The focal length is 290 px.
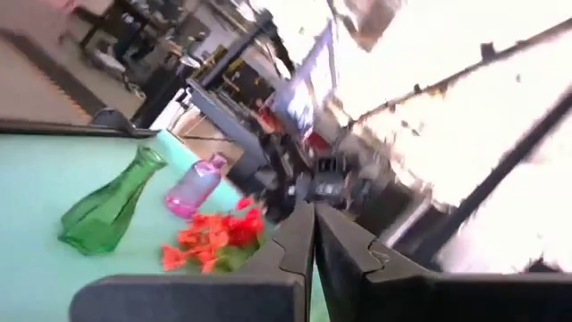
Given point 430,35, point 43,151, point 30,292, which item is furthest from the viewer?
point 430,35

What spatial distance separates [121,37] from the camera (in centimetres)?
375.2

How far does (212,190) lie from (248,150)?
0.534m

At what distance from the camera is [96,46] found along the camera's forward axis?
146.55 inches

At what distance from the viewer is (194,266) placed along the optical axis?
0.429 m

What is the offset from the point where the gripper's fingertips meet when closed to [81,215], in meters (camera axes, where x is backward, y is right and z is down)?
(-0.201, -0.234, 0.037)

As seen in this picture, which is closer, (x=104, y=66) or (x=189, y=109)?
(x=189, y=109)

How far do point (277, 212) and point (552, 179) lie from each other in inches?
155.30

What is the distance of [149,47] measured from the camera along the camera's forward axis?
3.797m

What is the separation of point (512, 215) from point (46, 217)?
424.0 cm

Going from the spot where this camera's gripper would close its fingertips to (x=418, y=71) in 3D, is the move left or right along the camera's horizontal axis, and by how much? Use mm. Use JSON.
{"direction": "right", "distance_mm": 1492}

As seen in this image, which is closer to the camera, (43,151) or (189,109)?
(43,151)

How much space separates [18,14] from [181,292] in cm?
461.2

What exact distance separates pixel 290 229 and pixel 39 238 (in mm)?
335

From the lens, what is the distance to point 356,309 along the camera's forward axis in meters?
0.062

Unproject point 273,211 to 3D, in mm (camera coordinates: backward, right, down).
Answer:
(-761, -38, 125)

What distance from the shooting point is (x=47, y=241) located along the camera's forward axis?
29.5 centimetres

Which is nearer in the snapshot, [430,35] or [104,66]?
[430,35]

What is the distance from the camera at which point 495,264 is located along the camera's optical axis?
10.967ft

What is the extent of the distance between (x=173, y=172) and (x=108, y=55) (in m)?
4.022

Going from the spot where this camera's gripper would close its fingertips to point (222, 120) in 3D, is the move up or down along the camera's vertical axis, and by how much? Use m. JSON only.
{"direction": "up", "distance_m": 0.180}

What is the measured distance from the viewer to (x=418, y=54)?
10.781 ft

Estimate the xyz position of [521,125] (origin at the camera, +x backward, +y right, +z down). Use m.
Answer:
(-3.090, 2.513, -0.410)

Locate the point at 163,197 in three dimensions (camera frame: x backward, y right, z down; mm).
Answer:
(-534, -232, 62)

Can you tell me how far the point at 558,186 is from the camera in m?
3.243

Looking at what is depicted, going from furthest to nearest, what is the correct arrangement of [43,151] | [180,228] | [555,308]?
[180,228]
[43,151]
[555,308]

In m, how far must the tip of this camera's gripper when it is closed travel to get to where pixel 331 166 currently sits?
0.532
